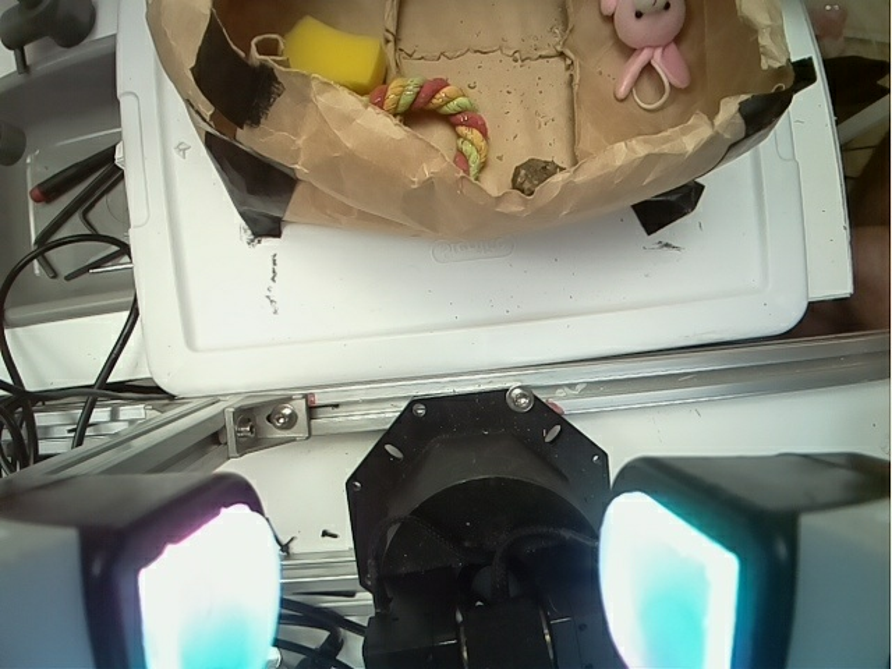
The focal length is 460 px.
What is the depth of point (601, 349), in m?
0.287
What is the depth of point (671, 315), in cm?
28.3
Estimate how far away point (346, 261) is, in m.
0.298
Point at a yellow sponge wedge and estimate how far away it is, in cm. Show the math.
Location: (351, 62)
Opposite edges: (287, 36), (385, 72)
Apparent size = sqrt((385 - 287)**2 + (72 - 36)**2) = 104 px
Actual size ~ 6.1 cm
Distance from the camera = focal length * actual size / apparent size = 460 * 6.1 / 104 = 27.0 cm
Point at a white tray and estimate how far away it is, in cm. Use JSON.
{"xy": [311, 307], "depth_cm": 30.0}
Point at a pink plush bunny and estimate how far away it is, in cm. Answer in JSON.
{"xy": [648, 27], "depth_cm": 25.2}
